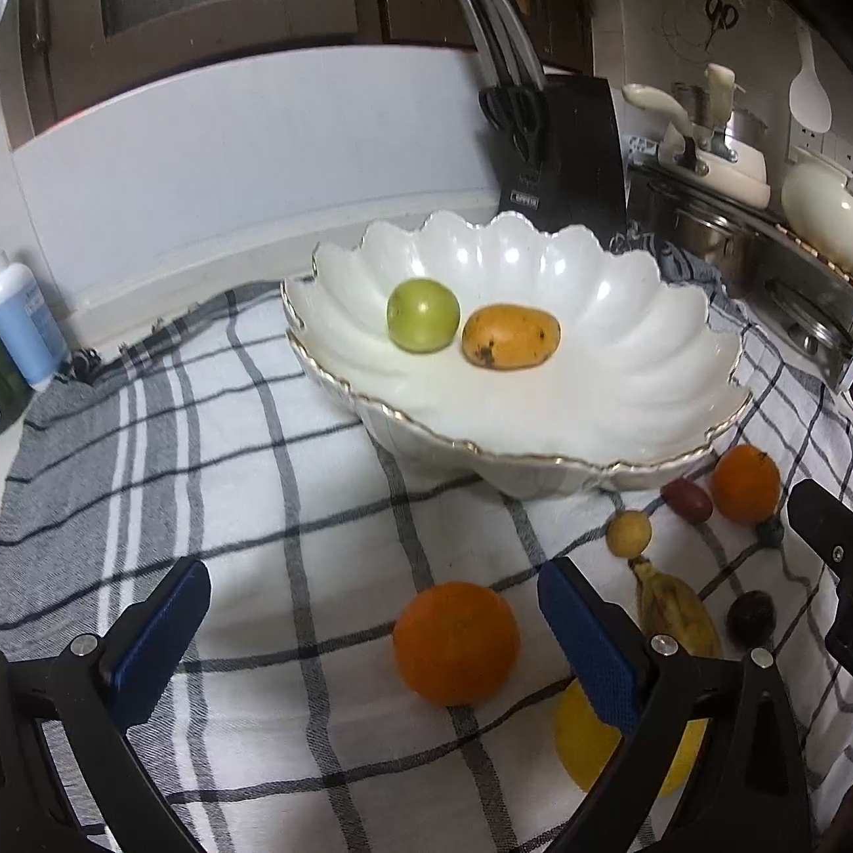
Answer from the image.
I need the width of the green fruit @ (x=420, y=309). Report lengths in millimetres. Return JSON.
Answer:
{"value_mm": 47}
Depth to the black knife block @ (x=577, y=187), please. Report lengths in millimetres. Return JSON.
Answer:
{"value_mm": 318}
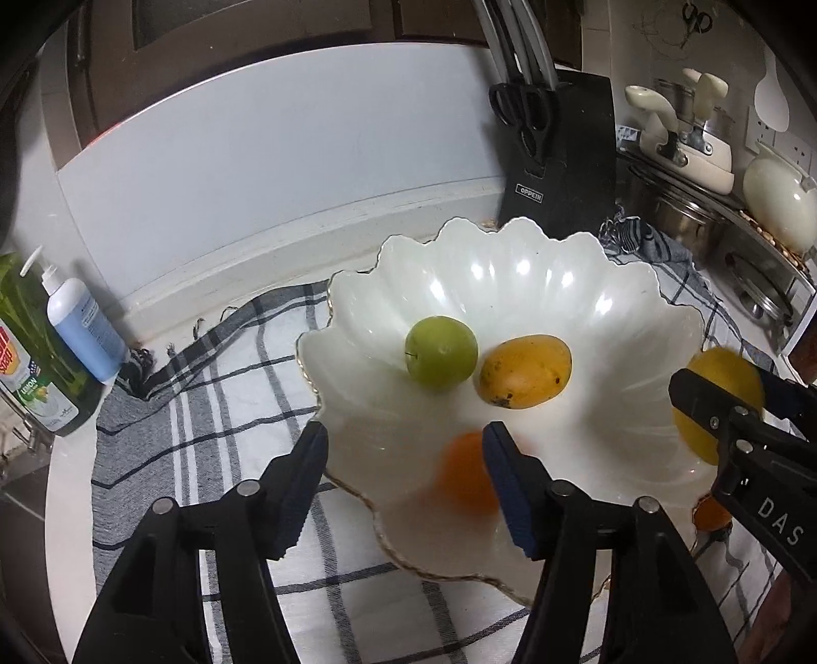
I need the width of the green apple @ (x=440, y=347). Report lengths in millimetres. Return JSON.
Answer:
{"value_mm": 47}
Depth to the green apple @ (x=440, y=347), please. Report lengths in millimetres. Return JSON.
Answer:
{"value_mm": 190}
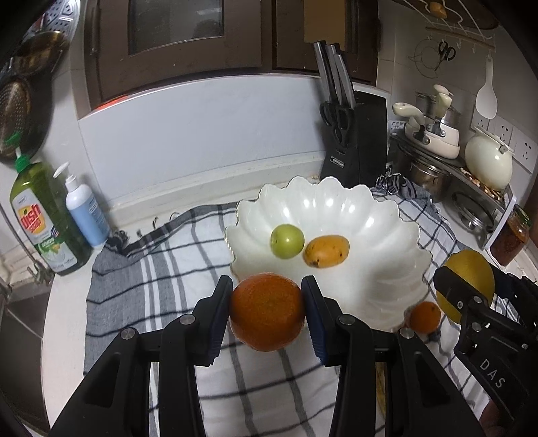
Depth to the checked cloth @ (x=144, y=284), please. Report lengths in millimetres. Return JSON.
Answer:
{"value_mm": 272}
